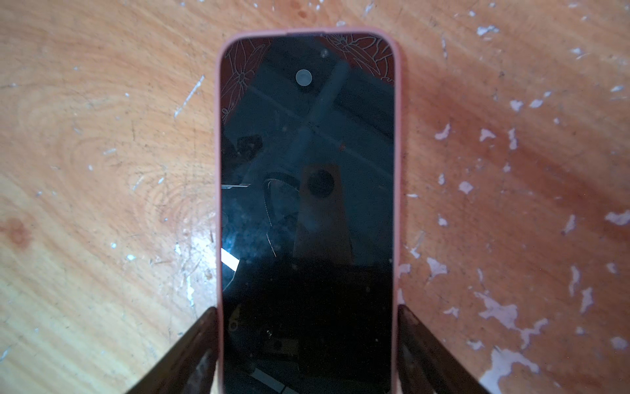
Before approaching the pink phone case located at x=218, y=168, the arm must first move 4.1 cm left and 5.3 cm up.
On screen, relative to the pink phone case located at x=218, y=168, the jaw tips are lower.
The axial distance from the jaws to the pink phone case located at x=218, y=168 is 3.0 cm.
